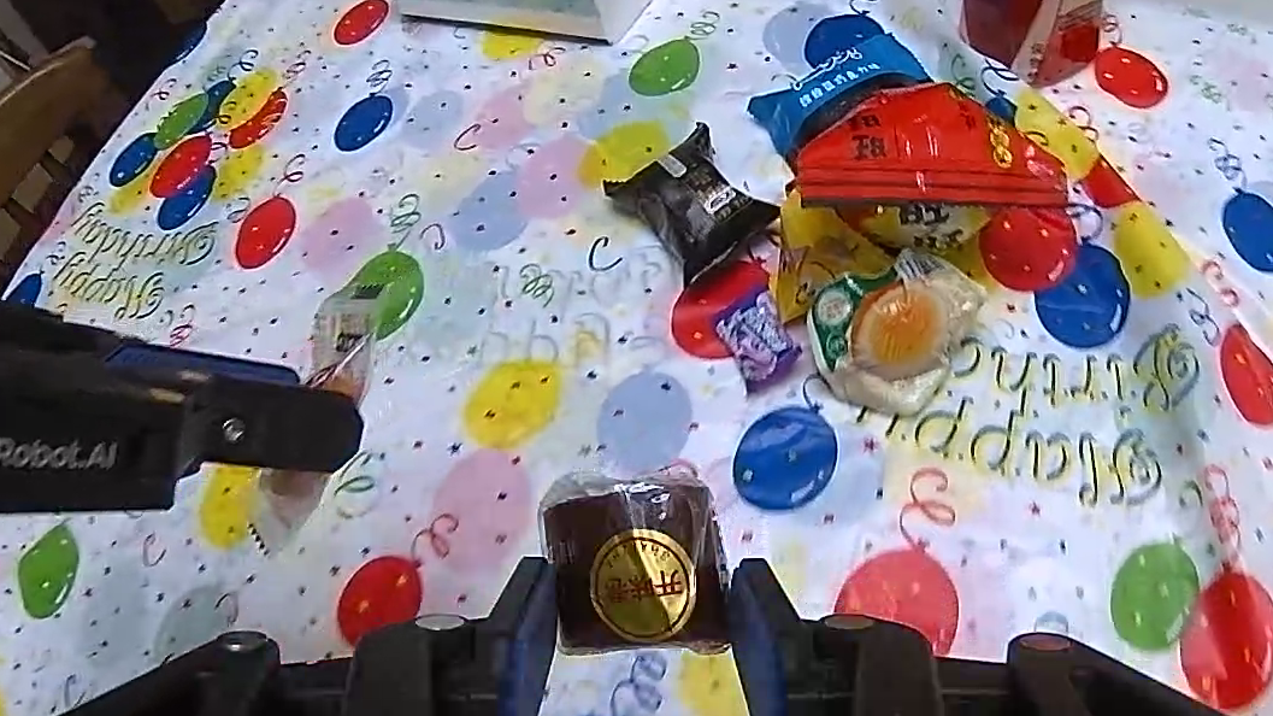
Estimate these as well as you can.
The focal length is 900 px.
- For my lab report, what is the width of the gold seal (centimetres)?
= 1.6
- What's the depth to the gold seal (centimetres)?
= 13.9
